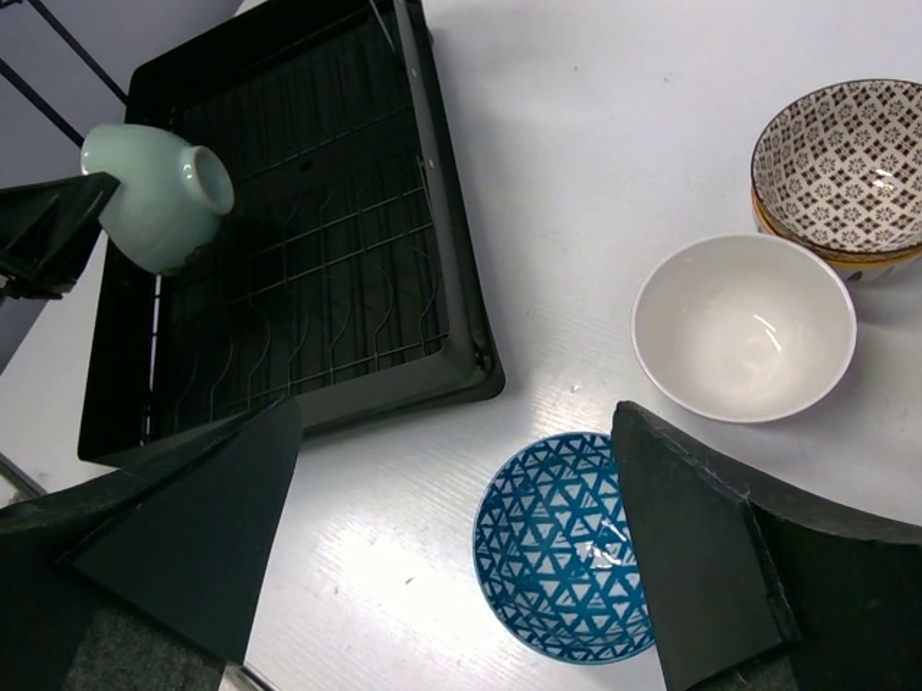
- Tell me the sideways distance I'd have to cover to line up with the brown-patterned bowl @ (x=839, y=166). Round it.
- right by 0.24 m
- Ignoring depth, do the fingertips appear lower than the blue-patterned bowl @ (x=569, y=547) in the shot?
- no
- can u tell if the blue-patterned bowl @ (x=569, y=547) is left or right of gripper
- right
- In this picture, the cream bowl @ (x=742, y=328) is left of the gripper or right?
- right
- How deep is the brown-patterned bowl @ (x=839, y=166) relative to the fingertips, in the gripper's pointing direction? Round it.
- approximately 0.24 m
